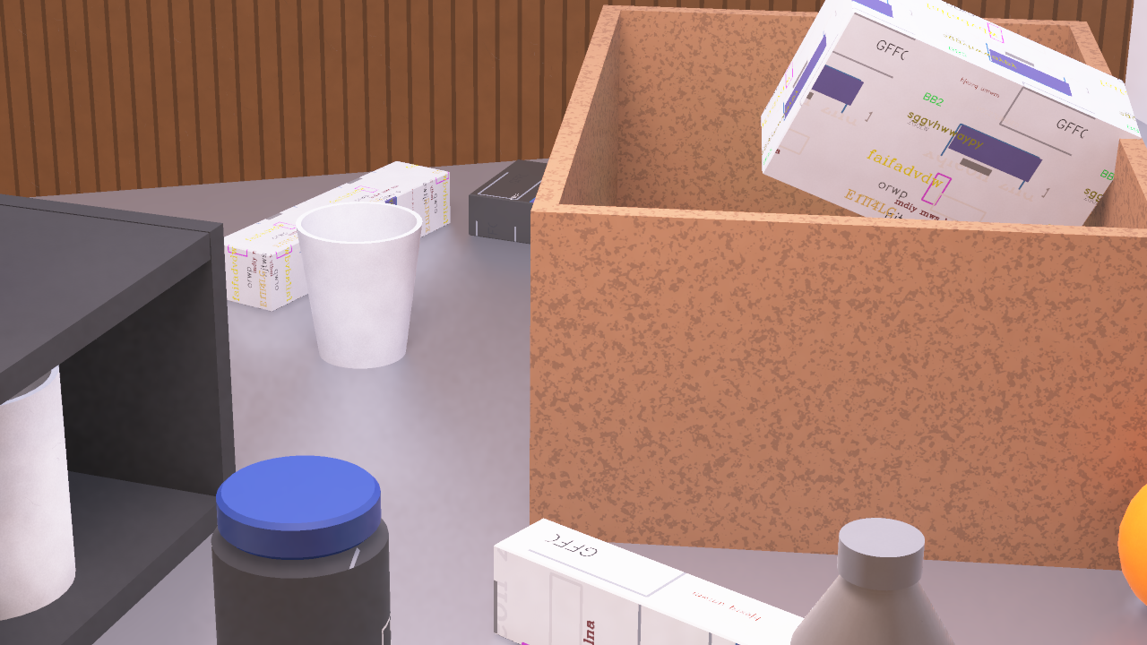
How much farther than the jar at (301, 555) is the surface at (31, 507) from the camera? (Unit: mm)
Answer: 171 millimetres
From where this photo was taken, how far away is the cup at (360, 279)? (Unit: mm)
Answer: 1256 millimetres
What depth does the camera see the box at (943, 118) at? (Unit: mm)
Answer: 1144 millimetres
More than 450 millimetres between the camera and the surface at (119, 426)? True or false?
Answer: True
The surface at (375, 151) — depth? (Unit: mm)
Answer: 3707 millimetres
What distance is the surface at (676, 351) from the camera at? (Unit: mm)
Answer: 1047 millimetres
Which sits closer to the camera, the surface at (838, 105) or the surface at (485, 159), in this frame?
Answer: The surface at (838, 105)
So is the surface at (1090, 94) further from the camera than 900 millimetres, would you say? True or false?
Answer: True
